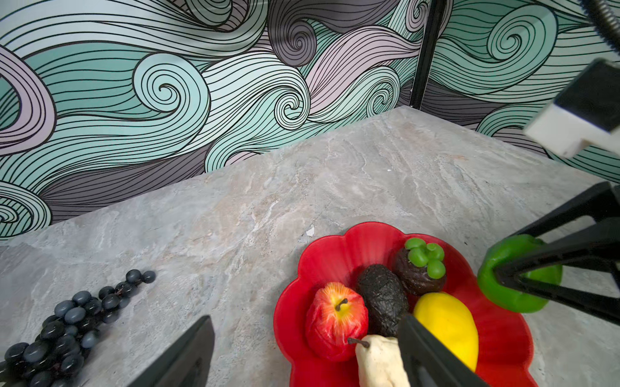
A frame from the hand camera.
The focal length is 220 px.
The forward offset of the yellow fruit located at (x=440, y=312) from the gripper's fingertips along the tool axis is 0.087m.
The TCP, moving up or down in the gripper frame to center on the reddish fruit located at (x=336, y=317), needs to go 0.109m down.
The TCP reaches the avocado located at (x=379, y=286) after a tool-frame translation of 0.088m to the right, 0.109m down and 0.119m forward.
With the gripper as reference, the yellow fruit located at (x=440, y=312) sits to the right.
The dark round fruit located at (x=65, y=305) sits 0.351m from the gripper's fingertips.
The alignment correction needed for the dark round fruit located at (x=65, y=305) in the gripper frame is 0.294m to the left and 0.142m down.
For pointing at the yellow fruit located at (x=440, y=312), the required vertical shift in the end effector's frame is down.
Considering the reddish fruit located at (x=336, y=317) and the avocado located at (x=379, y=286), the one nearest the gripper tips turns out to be the reddish fruit.
